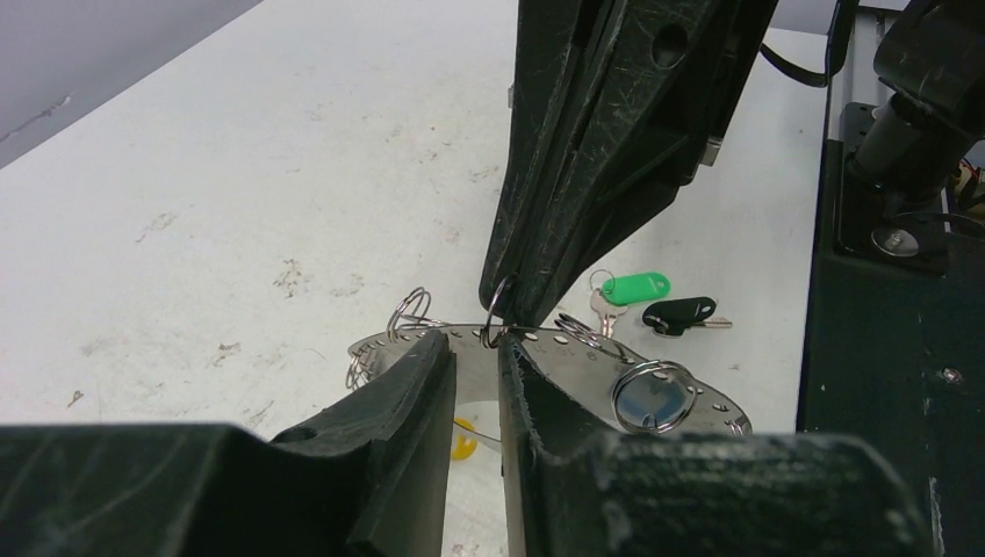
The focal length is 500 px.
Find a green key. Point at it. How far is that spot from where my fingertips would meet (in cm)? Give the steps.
Where the fingertips would meet: pixel (472, 341), depth ≈ 14.9 cm
Green key: pixel (645, 287), depth ≈ 35.2 cm
Forward = object depth - fingertip depth = 35.2 - 14.9 = 20.3 cm
Right of the fingertips ≈ 11.4 cm
Down from the fingertips ≈ -1.5 cm
Distance = √(forward² + right² + down²) = √(20.3² + 11.4² + (-1.5)²) = 23.3 cm
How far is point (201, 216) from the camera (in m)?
0.425
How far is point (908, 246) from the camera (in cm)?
35.7
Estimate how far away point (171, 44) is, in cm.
63.1
